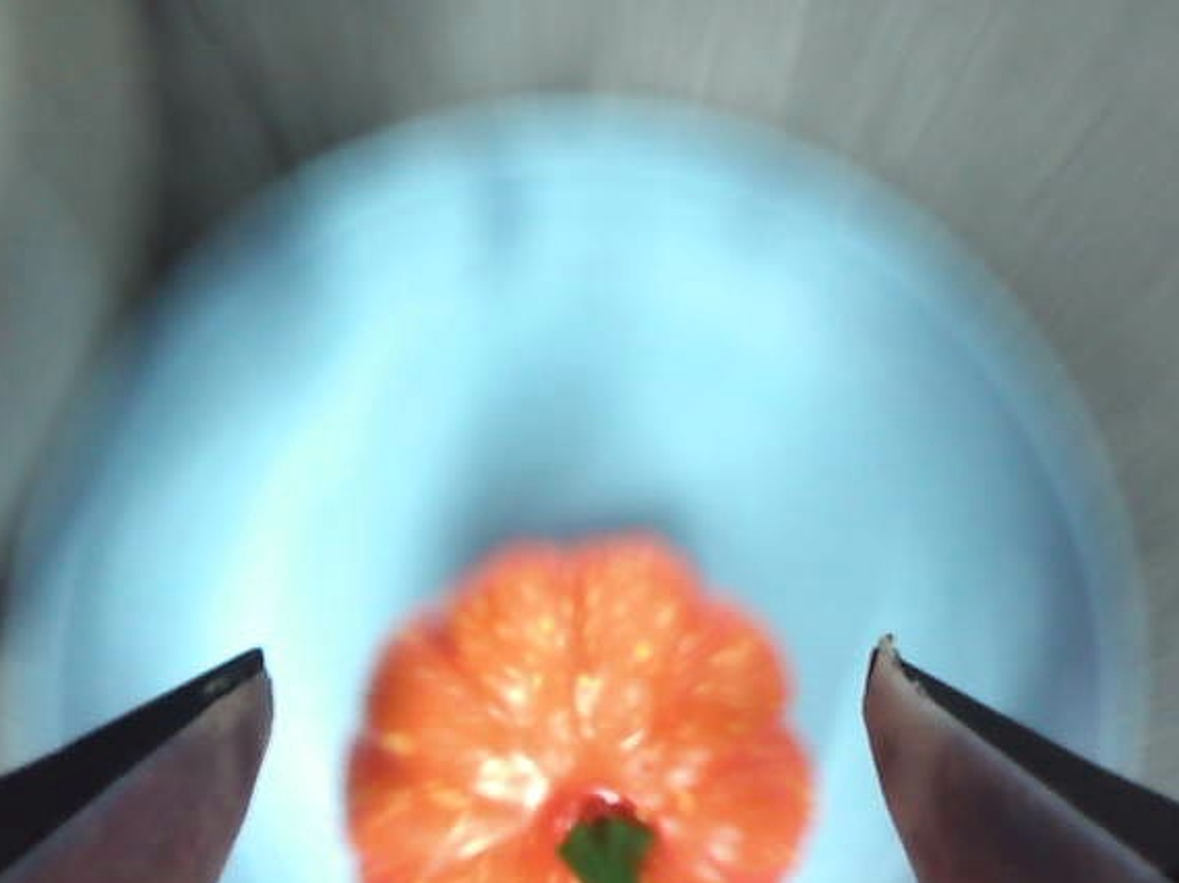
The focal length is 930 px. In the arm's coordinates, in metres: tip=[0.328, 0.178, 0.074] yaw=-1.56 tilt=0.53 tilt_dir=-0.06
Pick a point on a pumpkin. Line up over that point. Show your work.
Pumpkin: at (586, 776)
Where the gripper would land: (569, 672)
Error right in the image ≈ 0.003 m
Error up in the image ≈ -0.015 m
Image right, in the arm's axes = (cos(yaw), sin(yaw)) = (cos(-1.56), sin(-1.56)) = (0.011, -1.000)
Image up, in the arm's axes = (-sin(yaw), cos(yaw)) = (1.000, 0.011)
Move = error right · image right + error up · image up = 0.003 · (0.011, -1.000) + (-0.015) · (1.000, 0.011) = (-0.015, -0.003) m
New position = tip + move = (0.328, 0.178) + (-0.015, -0.003) = (0.313, 0.175) m
Length of the move = √((-0.015)² + (-0.003)²) = 0.015 m
Lined up already (within 0.02 m)? 0.015 < 0.02, so yes
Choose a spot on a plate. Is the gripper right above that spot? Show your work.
Plate: at (576, 352)
Where the gripper would land: (569, 672)
Error right in the image ≈ 0.004 m
Error up in the image ≈ 0.064 m
Image right, in the arm's axes = (cos(yaw), sin(yaw)) = (cos(-1.56), sin(-1.56)) = (0.011, -1.000)
Image up, in the arm's axes = (-sin(yaw), cos(yaw)) = (1.000, 0.011)
Move = error right · image right + error up · image up = 0.004 · (0.011, -1.000) + 0.064 · (1.000, 0.011) = (0.064, -0.003) m
New position = tip + move = (0.328, 0.178) + (0.064, -0.003) = (0.392, 0.175) m
Length of the move = √(0.064² + (-0.003)²) = 0.064 m
Lined up (within 0.02 m)? 0.064 ≥ 0.02, so no
